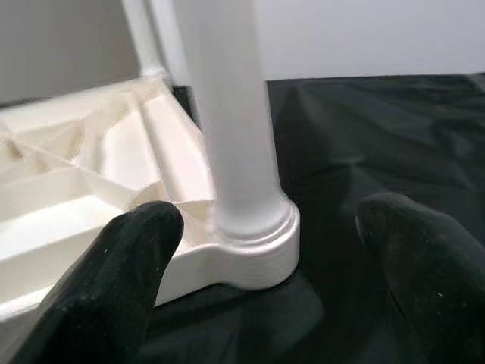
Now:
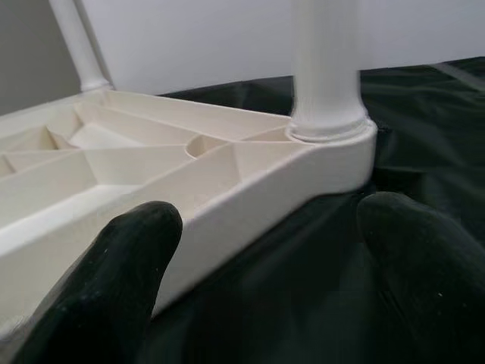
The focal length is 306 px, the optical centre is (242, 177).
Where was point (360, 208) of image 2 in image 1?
on the gripper
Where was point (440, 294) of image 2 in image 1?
on the gripper
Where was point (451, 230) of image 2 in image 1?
on the gripper
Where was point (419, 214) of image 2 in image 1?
on the gripper
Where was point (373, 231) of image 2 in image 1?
on the gripper
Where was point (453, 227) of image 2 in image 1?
on the gripper
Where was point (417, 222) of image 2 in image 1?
on the gripper
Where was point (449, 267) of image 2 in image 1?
on the gripper
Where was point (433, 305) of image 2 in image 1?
on the gripper
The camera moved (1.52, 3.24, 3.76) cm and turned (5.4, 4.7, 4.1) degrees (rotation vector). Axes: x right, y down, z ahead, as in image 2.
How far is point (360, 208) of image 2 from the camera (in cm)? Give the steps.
Same point in image 1: it moves with the camera, so can't triangulate
Depth ≈ 9.8 cm
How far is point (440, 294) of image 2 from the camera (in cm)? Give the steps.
Same point in image 1: it moves with the camera, so can't triangulate
Depth ≈ 6.3 cm
